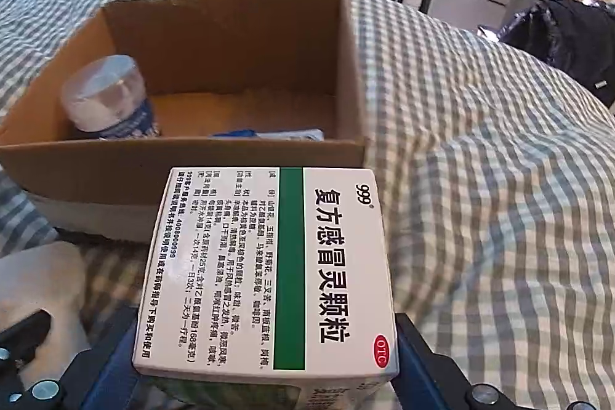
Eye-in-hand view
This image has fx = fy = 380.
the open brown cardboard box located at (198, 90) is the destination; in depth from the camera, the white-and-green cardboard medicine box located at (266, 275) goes farther
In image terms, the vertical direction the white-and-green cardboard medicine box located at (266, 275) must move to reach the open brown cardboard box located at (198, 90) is up.
